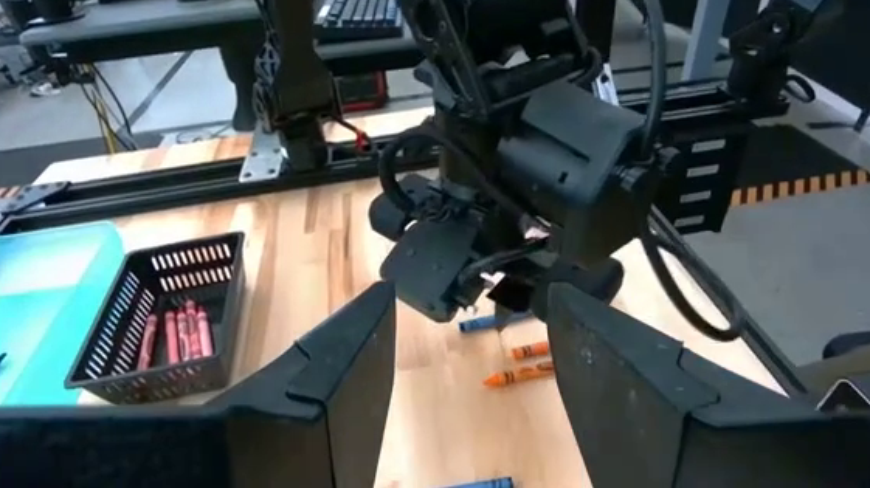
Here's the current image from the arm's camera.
If my eyes are on the orange crayon located at <501, 380> and I'm where the camera is, should I glance right or left to spot the red crayon located at <152, 319>? Answer: left
A mislabeled point sits on the red crayon located at <152, 319> although it was supposed to mark the orange crayon located at <501, 380>. Is the mistake an offset to the left or right? Answer: left
